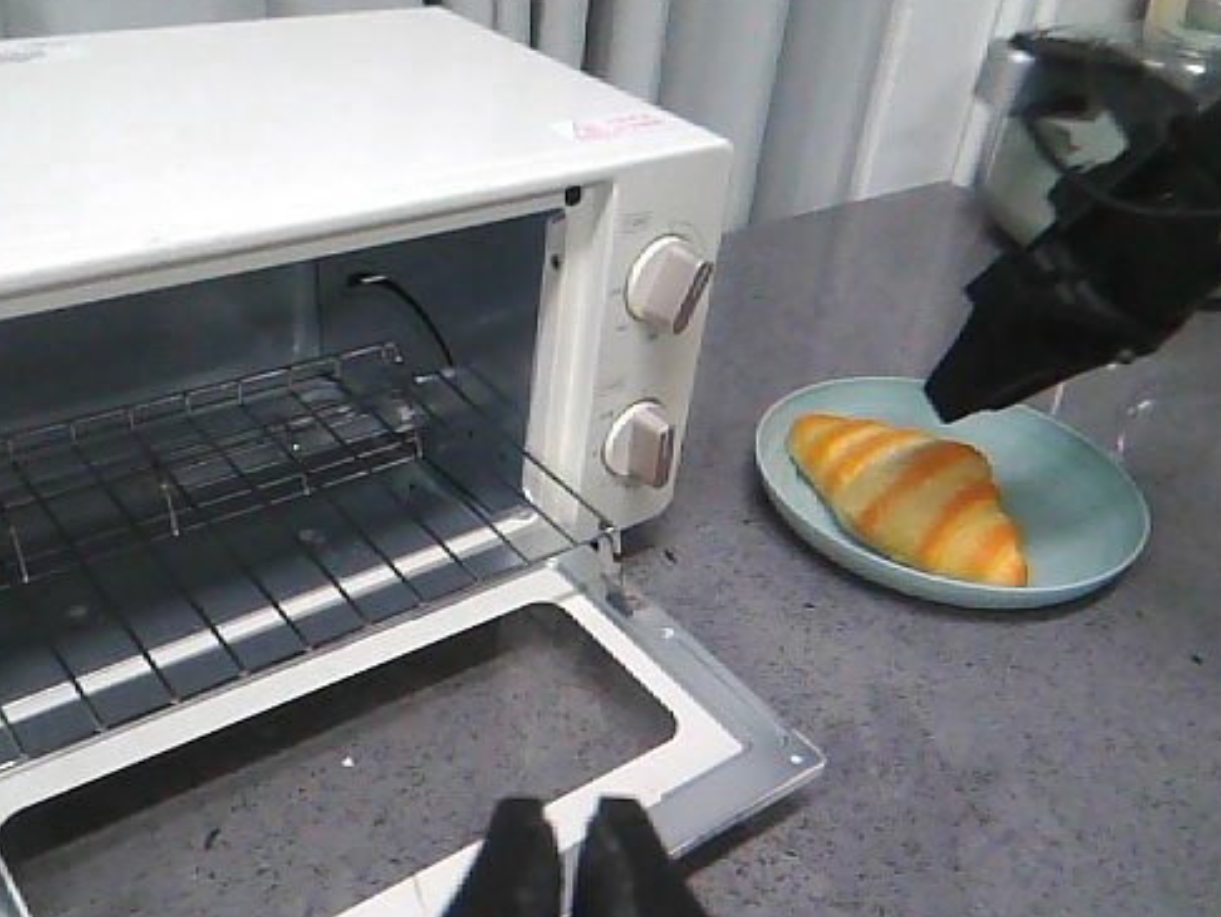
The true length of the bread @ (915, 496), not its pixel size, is 11.6cm.
